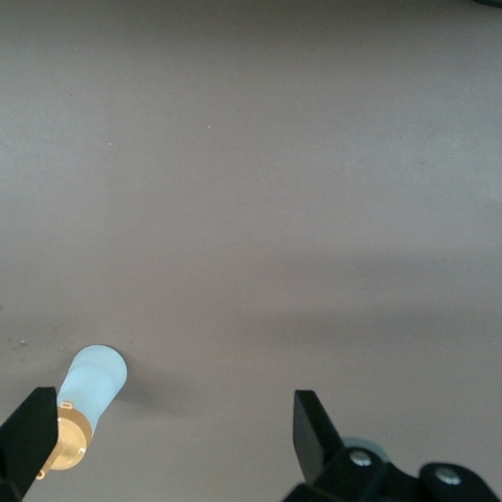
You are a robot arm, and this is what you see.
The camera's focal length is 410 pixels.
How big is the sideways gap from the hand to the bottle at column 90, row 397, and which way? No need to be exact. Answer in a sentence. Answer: It comes to 104 millimeters to the left.
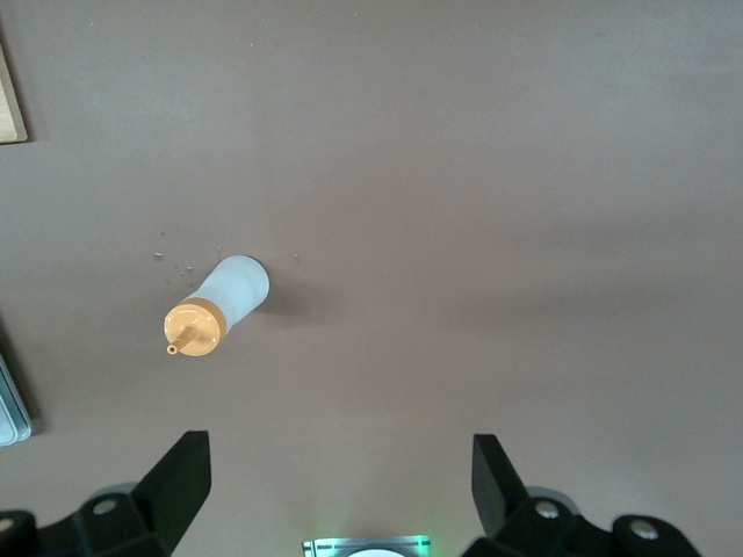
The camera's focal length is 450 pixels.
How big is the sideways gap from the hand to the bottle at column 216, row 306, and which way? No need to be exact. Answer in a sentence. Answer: It comes to 137 millimeters to the left.
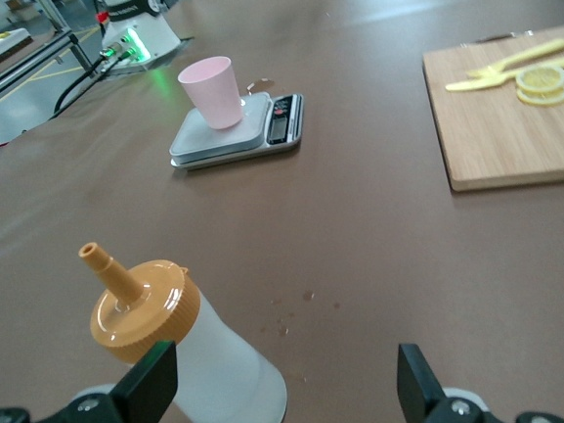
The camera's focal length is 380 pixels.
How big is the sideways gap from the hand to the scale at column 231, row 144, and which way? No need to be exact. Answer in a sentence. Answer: It comes to 104 millimeters to the left.
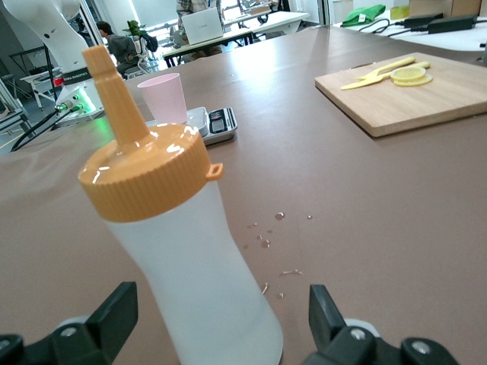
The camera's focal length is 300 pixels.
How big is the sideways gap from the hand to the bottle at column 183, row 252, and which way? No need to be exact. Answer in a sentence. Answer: It comes to 15 millimeters to the left.
